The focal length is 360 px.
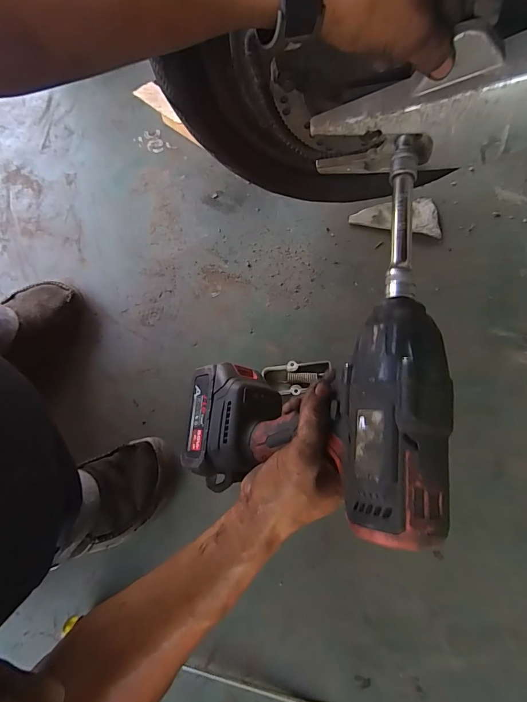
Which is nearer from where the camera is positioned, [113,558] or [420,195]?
[113,558]

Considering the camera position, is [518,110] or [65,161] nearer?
[518,110]

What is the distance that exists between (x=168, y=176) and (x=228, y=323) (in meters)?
0.294

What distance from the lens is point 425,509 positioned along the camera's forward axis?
207 millimetres

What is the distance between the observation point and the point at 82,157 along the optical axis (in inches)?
25.58

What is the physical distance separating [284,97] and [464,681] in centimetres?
66.5

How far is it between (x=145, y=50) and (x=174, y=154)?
0.474 m

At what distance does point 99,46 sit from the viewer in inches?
8.00

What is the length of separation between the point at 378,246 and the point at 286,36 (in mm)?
422

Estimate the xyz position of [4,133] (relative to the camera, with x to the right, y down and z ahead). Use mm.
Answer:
(-486, -410, 680)

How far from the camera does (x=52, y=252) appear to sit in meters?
0.599

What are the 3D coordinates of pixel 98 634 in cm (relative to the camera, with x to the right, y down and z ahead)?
(-12.6, 21.6, 27.6)

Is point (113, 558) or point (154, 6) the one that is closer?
point (154, 6)

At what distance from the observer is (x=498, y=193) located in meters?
0.594

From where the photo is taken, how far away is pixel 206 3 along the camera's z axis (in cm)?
18.1

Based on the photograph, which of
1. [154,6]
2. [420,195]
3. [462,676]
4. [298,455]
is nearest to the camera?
[154,6]

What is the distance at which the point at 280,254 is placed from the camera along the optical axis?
0.580 metres

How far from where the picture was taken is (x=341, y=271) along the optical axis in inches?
22.38

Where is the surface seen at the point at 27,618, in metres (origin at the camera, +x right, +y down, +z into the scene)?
(-0.288, 0.326, 0.441)

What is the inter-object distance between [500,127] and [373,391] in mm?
222

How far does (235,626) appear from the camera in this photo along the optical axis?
1.443 feet

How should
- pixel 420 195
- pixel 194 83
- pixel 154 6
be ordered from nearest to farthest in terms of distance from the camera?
pixel 154 6 < pixel 194 83 < pixel 420 195

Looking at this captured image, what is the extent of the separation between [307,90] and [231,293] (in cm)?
29.1
